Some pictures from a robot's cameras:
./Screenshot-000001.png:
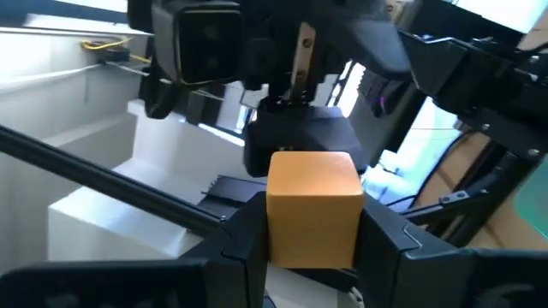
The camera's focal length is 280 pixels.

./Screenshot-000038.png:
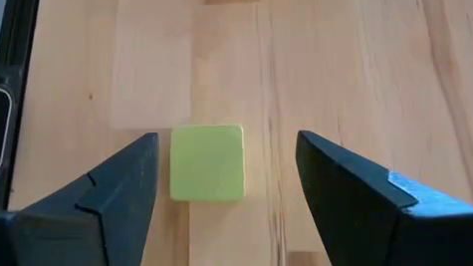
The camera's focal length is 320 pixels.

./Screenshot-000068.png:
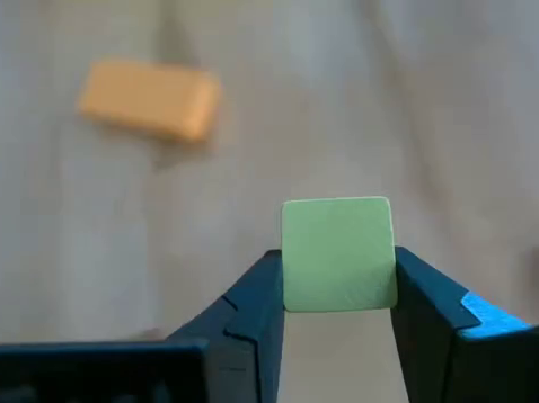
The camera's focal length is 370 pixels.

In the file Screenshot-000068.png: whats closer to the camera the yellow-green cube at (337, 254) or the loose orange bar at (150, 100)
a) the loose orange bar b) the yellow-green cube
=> b
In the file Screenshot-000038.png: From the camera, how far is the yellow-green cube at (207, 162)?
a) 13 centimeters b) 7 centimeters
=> a
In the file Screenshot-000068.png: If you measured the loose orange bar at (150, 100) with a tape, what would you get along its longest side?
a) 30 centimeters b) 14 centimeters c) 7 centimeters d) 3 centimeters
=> c
